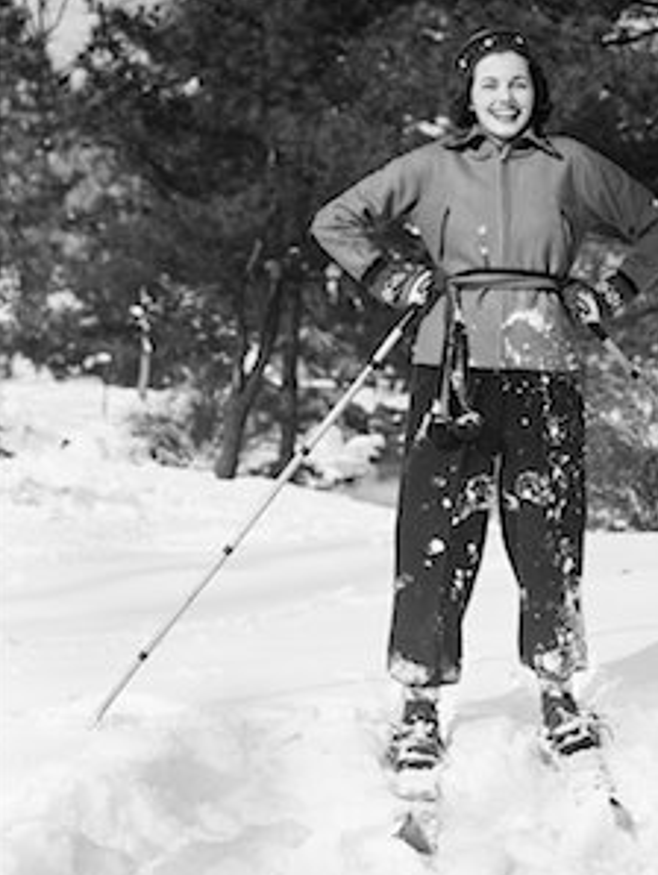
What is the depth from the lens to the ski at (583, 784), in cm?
318.9
